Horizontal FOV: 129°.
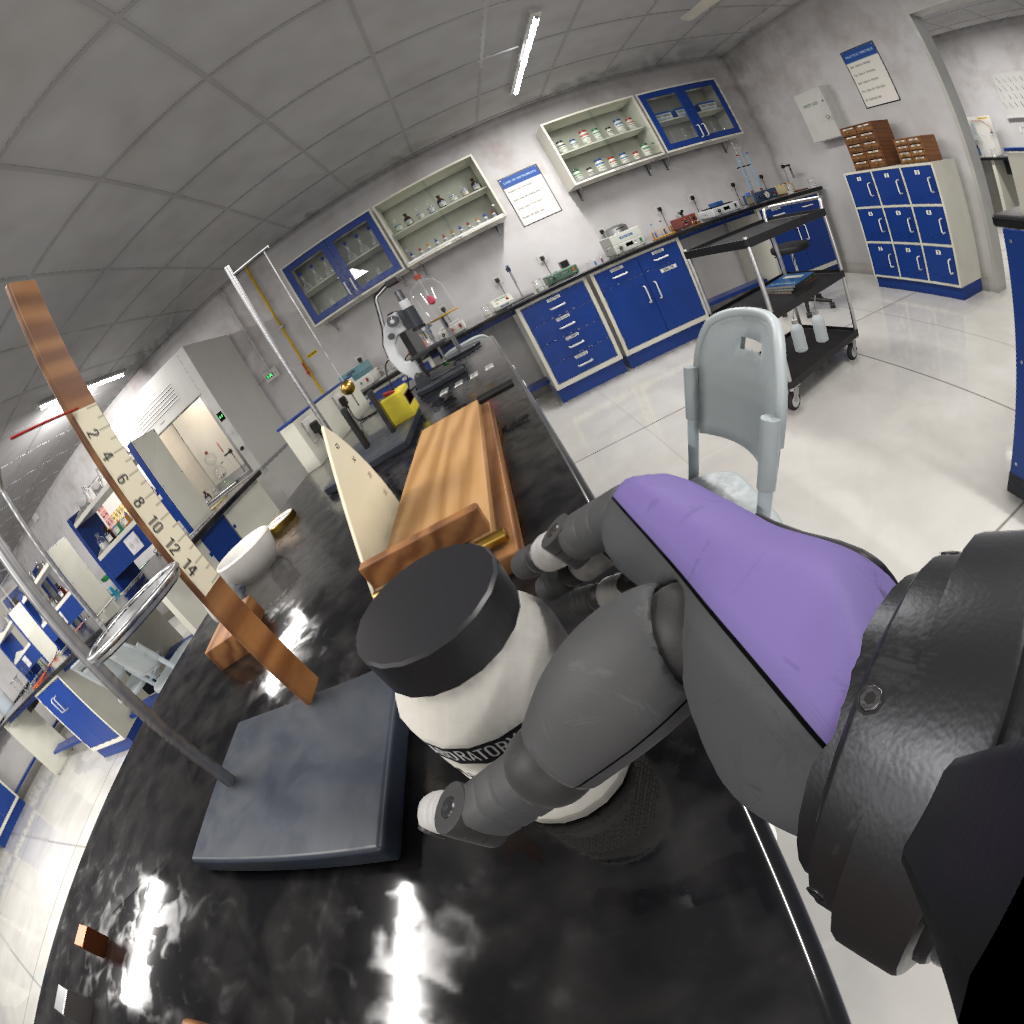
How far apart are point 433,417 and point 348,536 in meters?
0.476

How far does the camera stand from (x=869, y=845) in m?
0.027

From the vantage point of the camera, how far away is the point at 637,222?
3.422m

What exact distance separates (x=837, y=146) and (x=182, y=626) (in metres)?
8.179

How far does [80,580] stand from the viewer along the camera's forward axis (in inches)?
92.74

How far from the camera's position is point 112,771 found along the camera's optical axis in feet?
7.351

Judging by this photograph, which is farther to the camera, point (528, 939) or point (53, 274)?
point (53, 274)

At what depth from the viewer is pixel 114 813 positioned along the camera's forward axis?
12.72 inches

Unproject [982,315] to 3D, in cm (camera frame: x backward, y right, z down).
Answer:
(-156.4, 296.4, -123.8)

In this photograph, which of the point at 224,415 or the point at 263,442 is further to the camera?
the point at 263,442

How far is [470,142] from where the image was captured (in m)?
2.990

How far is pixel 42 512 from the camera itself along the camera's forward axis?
12.945 ft

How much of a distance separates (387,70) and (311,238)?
6.667ft

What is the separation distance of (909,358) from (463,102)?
10.964 ft

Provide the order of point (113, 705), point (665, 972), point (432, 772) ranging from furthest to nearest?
point (113, 705) > point (432, 772) > point (665, 972)

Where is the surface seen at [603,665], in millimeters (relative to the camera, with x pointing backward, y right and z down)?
(-79, 17, 28)

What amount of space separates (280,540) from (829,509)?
66.08 inches

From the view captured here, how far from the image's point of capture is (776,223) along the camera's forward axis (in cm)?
177.5

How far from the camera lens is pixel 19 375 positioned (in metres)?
1.557

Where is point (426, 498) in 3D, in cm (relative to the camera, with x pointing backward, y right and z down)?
(-51.2, -9.7, -1.5)

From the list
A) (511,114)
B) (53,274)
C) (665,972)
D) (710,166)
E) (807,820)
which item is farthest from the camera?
(710,166)

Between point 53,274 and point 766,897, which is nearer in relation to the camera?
point 766,897

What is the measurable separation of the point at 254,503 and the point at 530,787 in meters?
3.179
